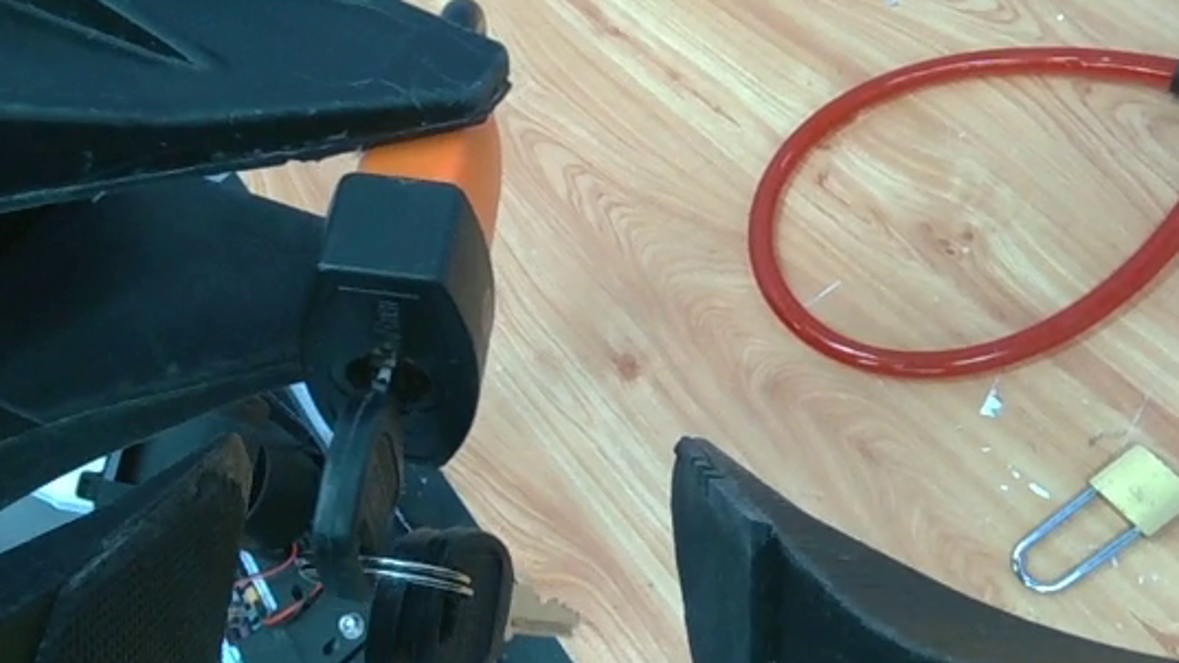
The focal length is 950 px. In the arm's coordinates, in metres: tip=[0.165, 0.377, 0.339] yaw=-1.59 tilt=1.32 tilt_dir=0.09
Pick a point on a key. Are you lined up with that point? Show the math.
Key: at (352, 466)
Going straight down, the gripper lands at: (462, 463)
Offset right in the image: about -0.003 m
Offset up in the image: about -0.009 m
Image right, in the arm's axes = (cos(yaw), sin(yaw)) = (cos(-1.59), sin(-1.59)) = (-0.019, -1.000)
Image up, in the arm's axes = (-sin(yaw), cos(yaw)) = (1.000, -0.019)
Move = offset right * image right + offset up * image up = -0.003 * (-0.019, -1.000) + (-0.009) * (1.000, -0.019) = (-0.009, 0.003) m
Target = tip + move = (0.165, 0.377) + (-0.009, 0.003) = (0.156, 0.380) m
Length of the move = sqrt((-0.009)^2 + 0.003^2) = 0.009 m
Lined up (within 0.02 m)? 0.009 < 0.02, so yes
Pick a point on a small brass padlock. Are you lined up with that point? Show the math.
Small brass padlock: at (1116, 503)
Going straight down, the gripper lands at: (462, 463)
Offset right in the image: about 0.144 m
Offset up in the image: about 0.053 m (measured parallel to the ground, though from here the point appears below the landing spot)
Image right, in the arm's axes = (cos(yaw), sin(yaw)) = (cos(-1.59), sin(-1.59)) = (-0.019, -1.000)
Image up, in the arm's axes = (-sin(yaw), cos(yaw)) = (1.000, -0.019)
Move = offset right * image right + offset up * image up = 0.144 * (-0.019, -1.000) + 0.053 * (1.000, -0.019) = (0.050, -0.145) m
Target = tip + move = (0.165, 0.377) + (0.050, -0.145) = (0.215, 0.232) m
Length of the move = sqrt(0.050^2 + (-0.145)^2) = 0.153 m
Lined up (within 0.02 m)? 0.153 >= 0.02, so no
